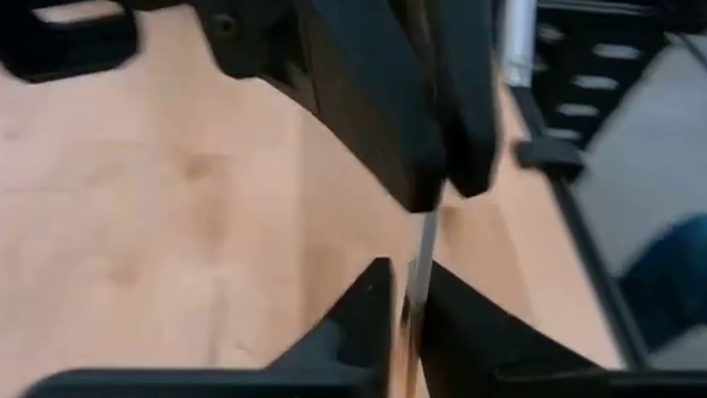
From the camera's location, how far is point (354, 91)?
70 mm

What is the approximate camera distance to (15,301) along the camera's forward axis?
240 mm

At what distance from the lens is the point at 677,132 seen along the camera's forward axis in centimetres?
164.8

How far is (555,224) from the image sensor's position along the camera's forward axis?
1.017ft

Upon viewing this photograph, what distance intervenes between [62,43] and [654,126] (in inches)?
77.72

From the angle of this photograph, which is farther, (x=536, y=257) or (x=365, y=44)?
(x=536, y=257)

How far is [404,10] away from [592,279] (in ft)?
0.881

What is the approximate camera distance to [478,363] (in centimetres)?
6.1

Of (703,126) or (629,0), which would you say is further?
(703,126)

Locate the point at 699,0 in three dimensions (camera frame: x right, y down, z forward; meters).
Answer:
(0.375, -0.215, 0.476)

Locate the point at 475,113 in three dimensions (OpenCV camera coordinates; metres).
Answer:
(0.020, -0.014, 0.072)

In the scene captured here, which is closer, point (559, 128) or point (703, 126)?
point (559, 128)

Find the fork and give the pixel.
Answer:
(423, 251)

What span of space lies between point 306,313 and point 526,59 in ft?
1.021

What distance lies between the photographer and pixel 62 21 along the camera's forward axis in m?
0.124

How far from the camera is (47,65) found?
12.7 centimetres

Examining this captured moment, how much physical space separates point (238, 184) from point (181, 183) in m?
0.037

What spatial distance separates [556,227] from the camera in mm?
309
